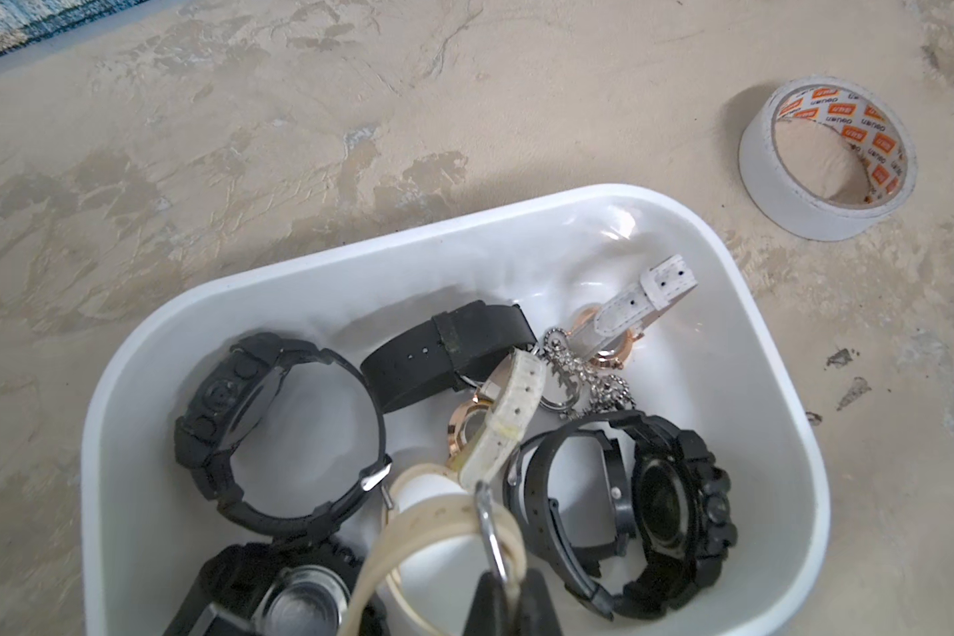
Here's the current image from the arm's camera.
Not the length, the width: how wide is the white tape roll at <766, 162>? Use inches.
My estimate is 3.6 in.

How far is the white tape roll at <766, 162> from where the picture was taken? Use inches.
9.7 in or so.

Distance of the white tape roll at <766, 162> relative to the cream watch at <373, 572>? Use inches.
That's roughly 10.4 in.

